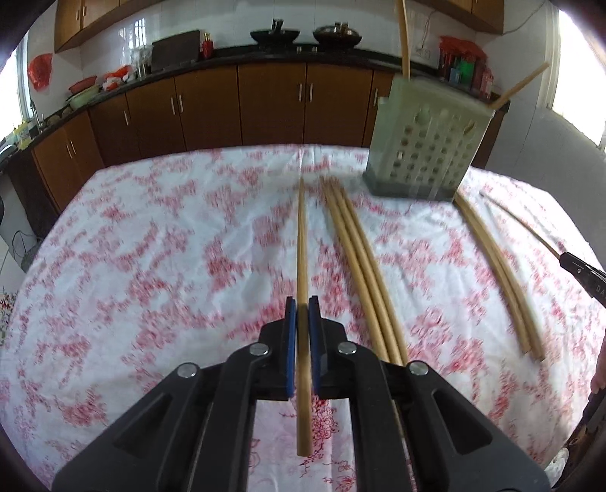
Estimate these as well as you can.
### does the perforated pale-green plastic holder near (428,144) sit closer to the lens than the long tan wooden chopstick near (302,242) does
No

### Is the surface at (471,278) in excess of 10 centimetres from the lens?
Yes

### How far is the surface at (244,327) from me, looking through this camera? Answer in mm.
It's 151 millimetres away.

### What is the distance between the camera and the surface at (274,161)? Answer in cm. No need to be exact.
31 centimetres, roughly.

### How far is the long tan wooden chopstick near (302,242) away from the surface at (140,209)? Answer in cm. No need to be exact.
Roughly 21 centimetres in a straight line.

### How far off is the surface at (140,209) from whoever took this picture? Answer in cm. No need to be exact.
About 23 centimetres from the camera.

